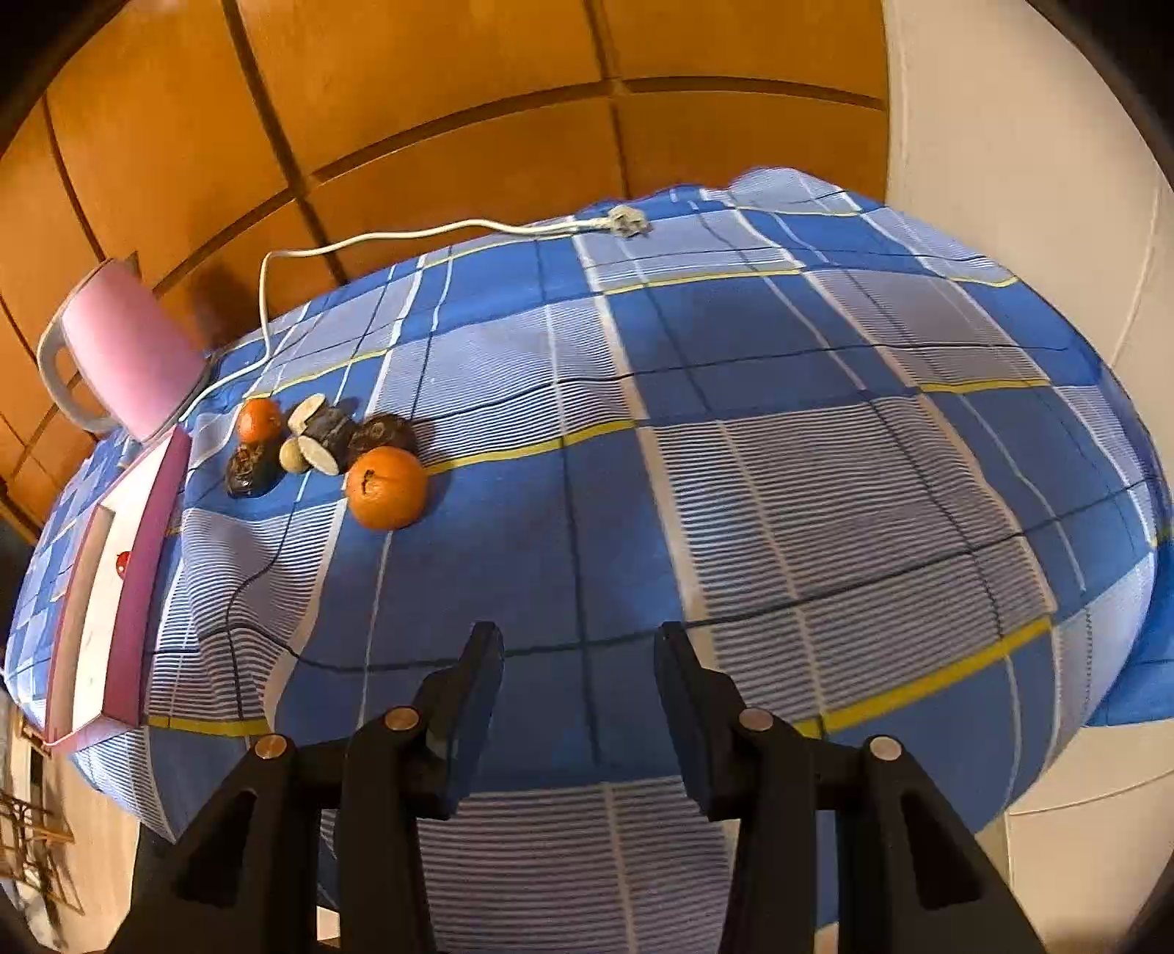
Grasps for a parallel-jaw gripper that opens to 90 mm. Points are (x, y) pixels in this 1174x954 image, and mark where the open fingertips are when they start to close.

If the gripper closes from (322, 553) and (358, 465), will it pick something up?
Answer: No

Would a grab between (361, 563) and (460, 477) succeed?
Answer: No

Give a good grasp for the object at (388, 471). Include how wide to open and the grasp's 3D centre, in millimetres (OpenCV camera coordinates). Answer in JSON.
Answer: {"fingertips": [[348, 540], [444, 462]], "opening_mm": 63, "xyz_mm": [-90, -6, 212]}

